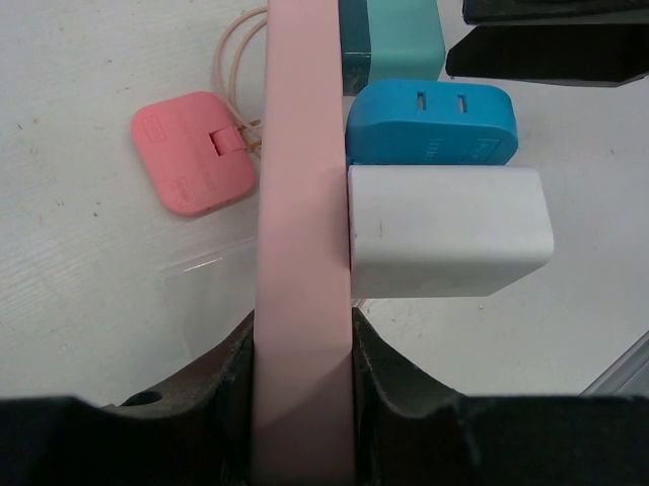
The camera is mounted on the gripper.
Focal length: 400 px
Distance between the spot at (x=402, y=394) and the spot at (x=128, y=394) please
[A] 19.8 cm
[B] 41.8 cm
=> [A]
Is the spot at (x=402, y=394) in front of the spot at (x=128, y=394), as seen from the camera?
[A] Yes
[B] No
=> [A]
how far away is the spot at (x=235, y=239) from the camera in this shot
[A] 24.2 cm
[B] 11.6 cm
=> [A]
Which of the two, the spot at (x=214, y=291) or the spot at (x=399, y=185), is further from the camera?
[A] the spot at (x=399, y=185)
[B] the spot at (x=214, y=291)
=> [B]
Can you tell how far the spot at (x=377, y=180) is from the camera?
[A] 10.4 cm
[B] 18.0 cm
=> [A]
Compute the depth of the spot at (x=369, y=63) in camera coordinates.
[A] 27.9 cm
[B] 16.1 cm
=> [B]
